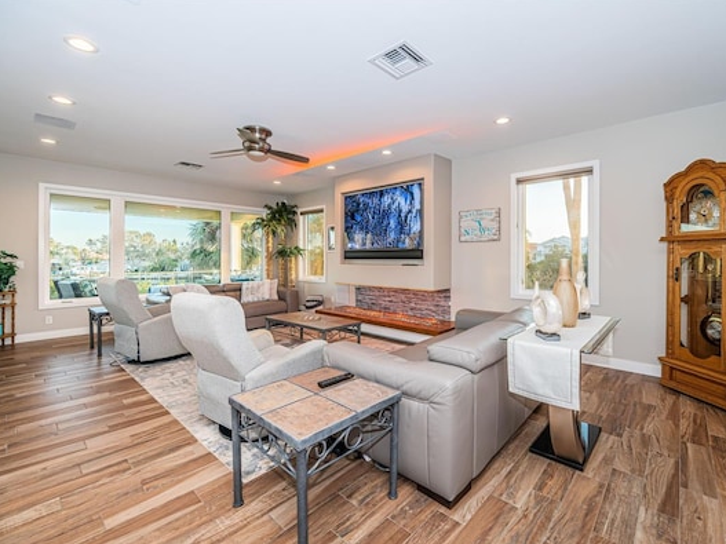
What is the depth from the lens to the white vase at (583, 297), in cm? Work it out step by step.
Opposite edges: (580, 270), (586, 318)
Physical size across the line of sight ≈ 38.5 cm
Apparent size = sqrt((586 - 580)^2 + (318 - 270)^2) = 48 px
Focal length ≈ 340 px
Depth = focal length * physical size / apparent size = 340 * 38.5 / 48 = 272.7 cm
